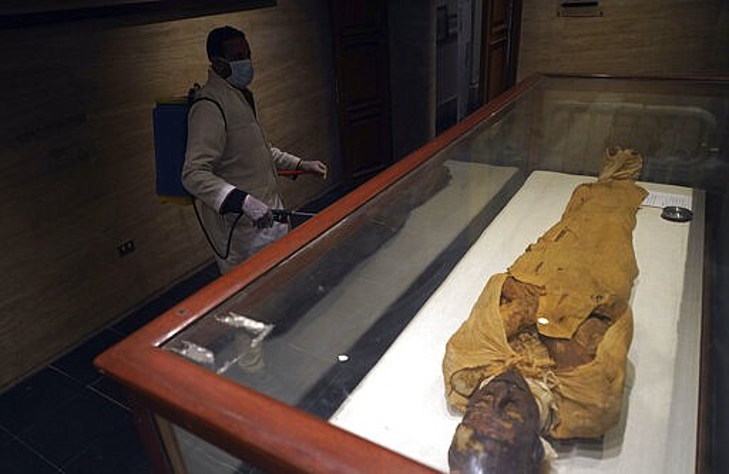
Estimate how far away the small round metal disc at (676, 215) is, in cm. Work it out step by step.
Opposite edges: (661, 213), (693, 216)
Physical size ≈ 17.5 cm
Apparent size = √((693 - 661)² + (216 - 213)²) = 32 px
Focal length ≈ 500 px
Depth = focal length · physical size / apparent size = 500 · 17.5 / 32 = 273.4 cm
